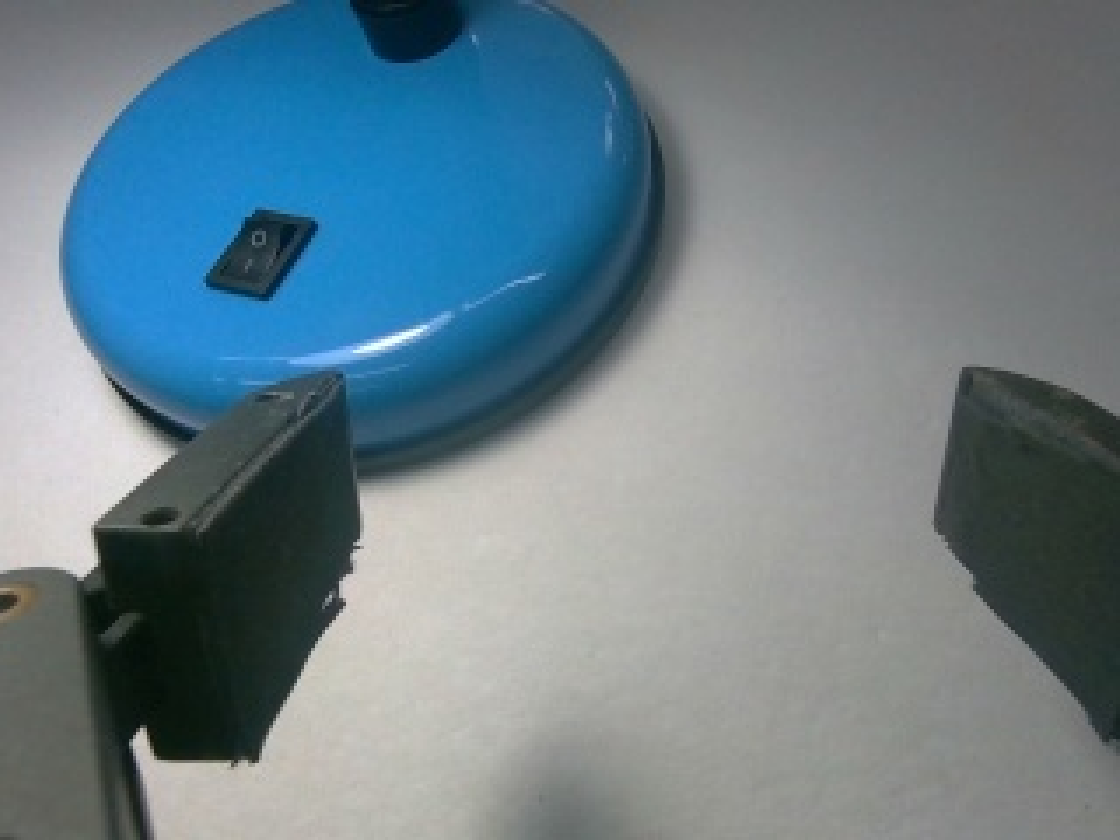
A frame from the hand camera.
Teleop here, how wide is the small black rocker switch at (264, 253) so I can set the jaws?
2.0 cm
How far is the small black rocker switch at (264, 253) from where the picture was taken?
15.5 cm
